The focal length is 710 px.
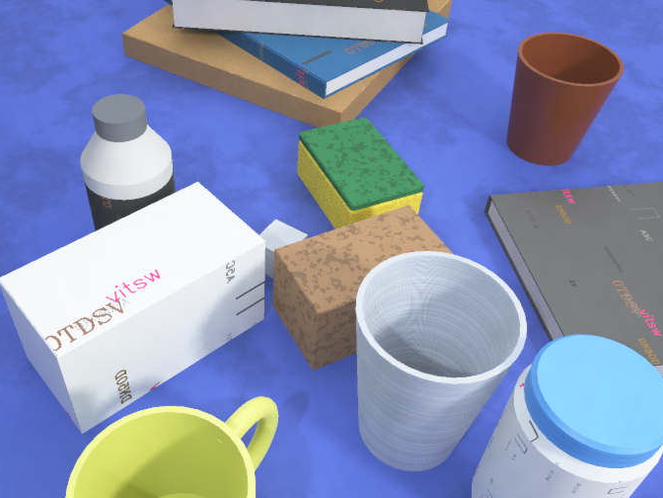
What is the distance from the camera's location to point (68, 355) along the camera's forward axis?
0.337 meters

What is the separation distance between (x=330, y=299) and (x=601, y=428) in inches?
6.27

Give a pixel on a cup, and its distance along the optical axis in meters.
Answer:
(553, 103), 0.535 meters

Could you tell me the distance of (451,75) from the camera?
673 mm

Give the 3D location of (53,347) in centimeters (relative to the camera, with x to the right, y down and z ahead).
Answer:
(-13.4, 4.7, 33.6)

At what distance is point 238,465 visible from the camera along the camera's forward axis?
1.012ft

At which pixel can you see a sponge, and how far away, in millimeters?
(355,172), 498 millimeters

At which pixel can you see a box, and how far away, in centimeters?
(137, 301), 36.0 centimeters

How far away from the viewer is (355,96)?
0.594m

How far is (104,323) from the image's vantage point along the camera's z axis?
349 mm

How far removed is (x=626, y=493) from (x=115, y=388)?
25.4cm

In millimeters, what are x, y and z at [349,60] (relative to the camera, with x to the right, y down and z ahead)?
(15, -159, 602)

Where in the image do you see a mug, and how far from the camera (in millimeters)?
[176, 455], 333 millimeters

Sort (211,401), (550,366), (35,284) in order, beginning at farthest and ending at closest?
(211,401) → (35,284) → (550,366)

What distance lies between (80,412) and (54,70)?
1.248 ft

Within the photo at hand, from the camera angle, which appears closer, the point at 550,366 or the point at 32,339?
the point at 550,366

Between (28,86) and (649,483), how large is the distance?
0.560 m

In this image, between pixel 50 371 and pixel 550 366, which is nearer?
pixel 550 366

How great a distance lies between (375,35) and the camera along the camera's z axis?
625mm

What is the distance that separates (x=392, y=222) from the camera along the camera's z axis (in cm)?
44.3

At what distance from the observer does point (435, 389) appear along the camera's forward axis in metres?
0.310
